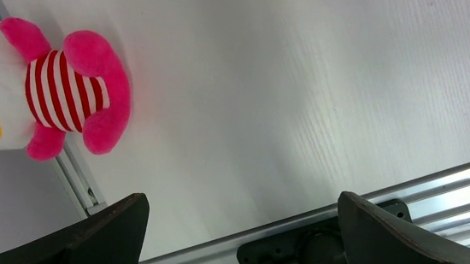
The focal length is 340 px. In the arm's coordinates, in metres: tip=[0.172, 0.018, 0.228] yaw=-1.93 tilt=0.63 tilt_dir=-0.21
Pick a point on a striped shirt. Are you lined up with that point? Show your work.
Striped shirt: pixel (62, 97)
Going straight down, the gripper lands at: (265, 127)
Offset right in the image: about -0.185 m
Offset up in the image: about 0.036 m
Image right, in the arm's axes = (cos(yaw), sin(yaw)) = (cos(-1.93), sin(-1.93)) = (-0.352, -0.936)
Image up, in the arm's axes = (-sin(yaw), cos(yaw)) = (0.936, -0.352)
Move = offset right * image right + offset up * image up = -0.185 * (-0.352, -0.936) + 0.036 * (0.936, -0.352) = (0.099, 0.160) m
Target = tip + move = (0.172, 0.018) + (0.099, 0.160) = (0.271, 0.178) m
Length of the move = sqrt(0.099^2 + 0.160^2) = 0.188 m
Lined up (within 0.02 m)? 0.188 >= 0.02, so no
